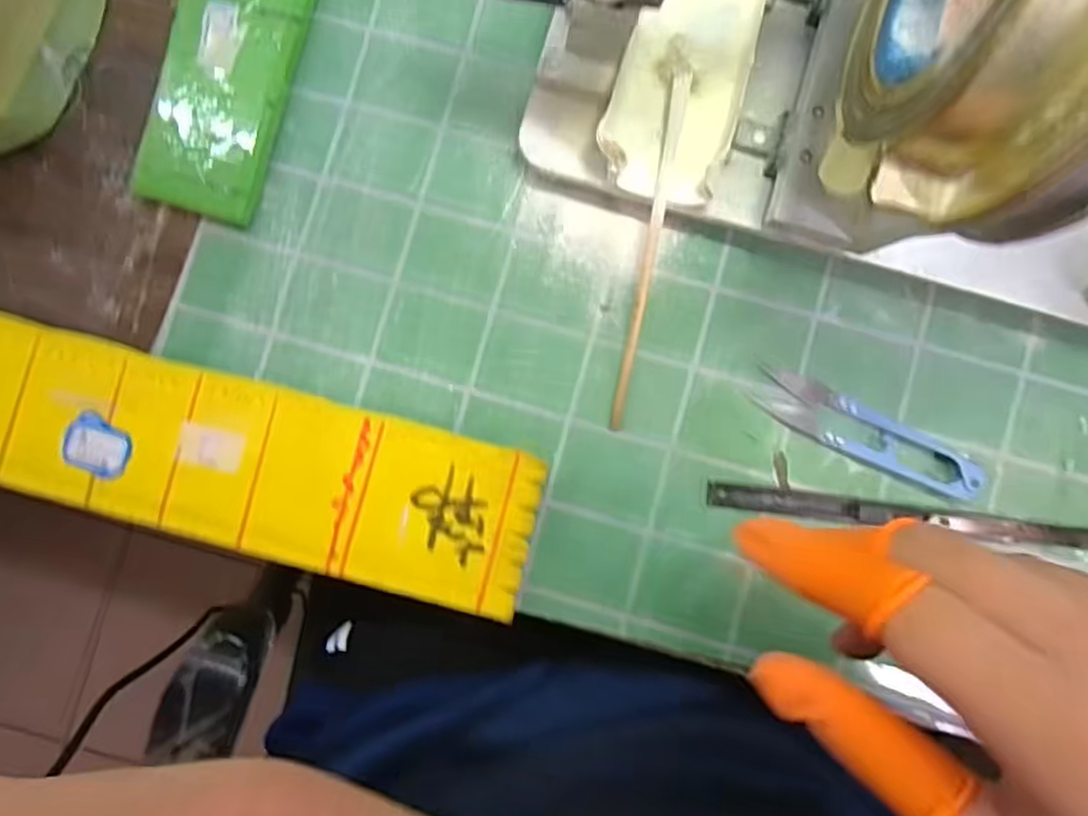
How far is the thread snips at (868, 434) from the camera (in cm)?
30.4
